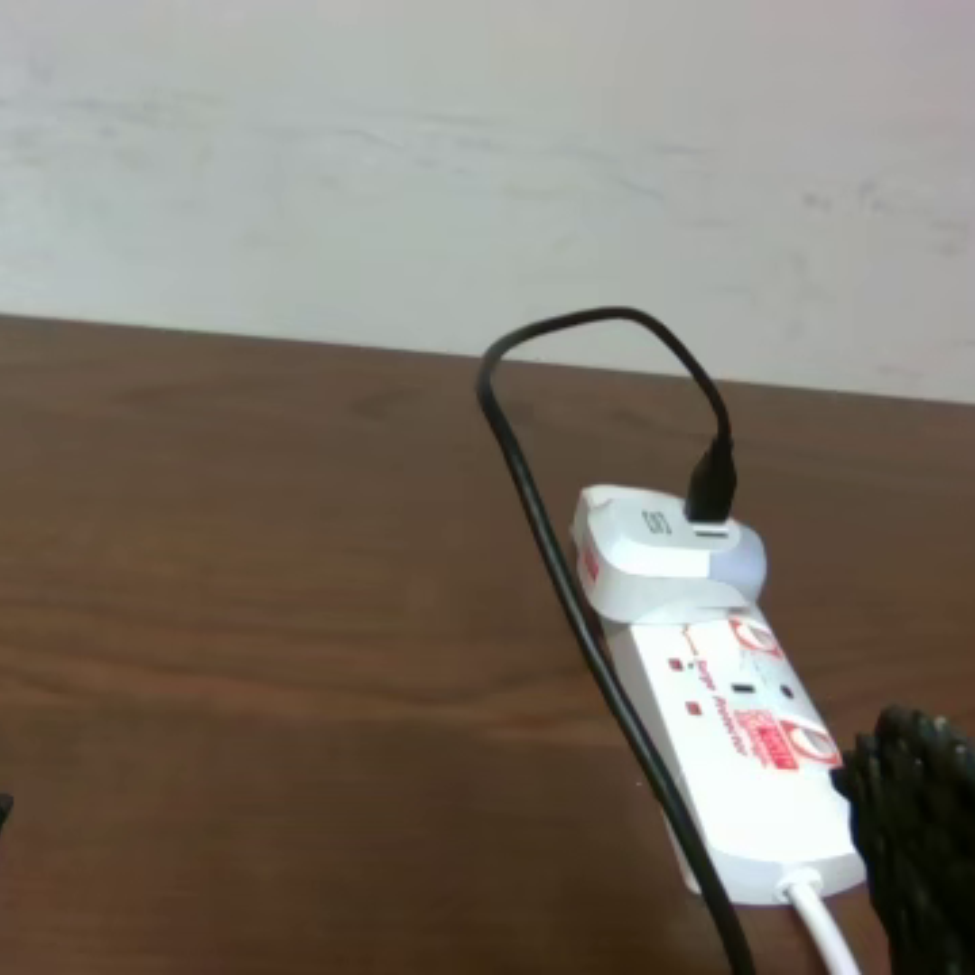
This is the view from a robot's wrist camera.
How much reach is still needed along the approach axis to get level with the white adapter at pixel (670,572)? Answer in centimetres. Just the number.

22.5

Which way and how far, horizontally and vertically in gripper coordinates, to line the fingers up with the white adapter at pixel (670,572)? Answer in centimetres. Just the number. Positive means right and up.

10.5, -10.2

